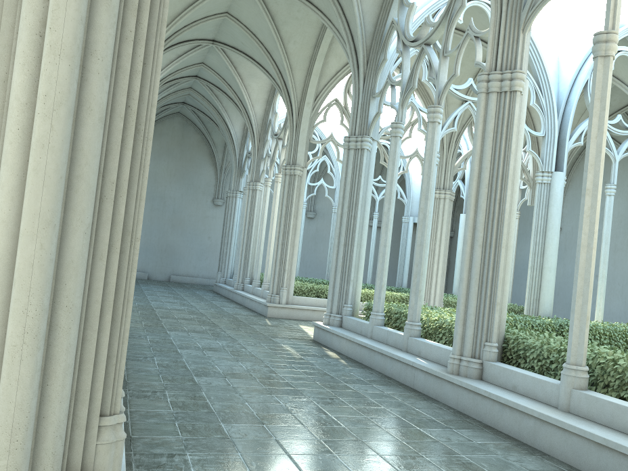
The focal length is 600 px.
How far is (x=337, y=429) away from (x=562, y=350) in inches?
108

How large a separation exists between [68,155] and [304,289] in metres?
14.7

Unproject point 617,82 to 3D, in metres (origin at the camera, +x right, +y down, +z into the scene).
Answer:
(7.67, -3.86, 15.28)

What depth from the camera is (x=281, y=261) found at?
15977 mm

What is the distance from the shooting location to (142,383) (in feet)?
21.3

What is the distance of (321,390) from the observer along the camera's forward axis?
720 centimetres

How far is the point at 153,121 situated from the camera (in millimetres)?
2459

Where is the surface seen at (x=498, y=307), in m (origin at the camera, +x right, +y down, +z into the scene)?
(2.18, 0.85, 7.10)

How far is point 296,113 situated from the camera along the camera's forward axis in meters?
16.1

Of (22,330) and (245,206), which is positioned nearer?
(22,330)

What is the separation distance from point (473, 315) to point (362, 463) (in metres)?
3.11

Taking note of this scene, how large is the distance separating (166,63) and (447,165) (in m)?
9.12

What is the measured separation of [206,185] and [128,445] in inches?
956

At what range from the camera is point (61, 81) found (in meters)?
2.08

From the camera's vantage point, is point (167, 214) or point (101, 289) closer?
point (101, 289)

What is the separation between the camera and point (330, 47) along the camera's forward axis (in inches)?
609

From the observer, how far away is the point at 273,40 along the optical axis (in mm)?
15371

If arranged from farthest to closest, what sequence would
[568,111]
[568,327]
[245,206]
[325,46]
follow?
1. [245,206]
2. [325,46]
3. [568,111]
4. [568,327]

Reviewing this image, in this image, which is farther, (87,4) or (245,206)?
(245,206)

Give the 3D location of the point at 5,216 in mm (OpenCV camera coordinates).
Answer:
(-1086, -65, 2100)

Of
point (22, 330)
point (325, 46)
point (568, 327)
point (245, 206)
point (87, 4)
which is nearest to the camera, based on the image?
point (22, 330)

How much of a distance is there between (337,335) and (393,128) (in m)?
3.79

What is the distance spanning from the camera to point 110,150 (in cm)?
231
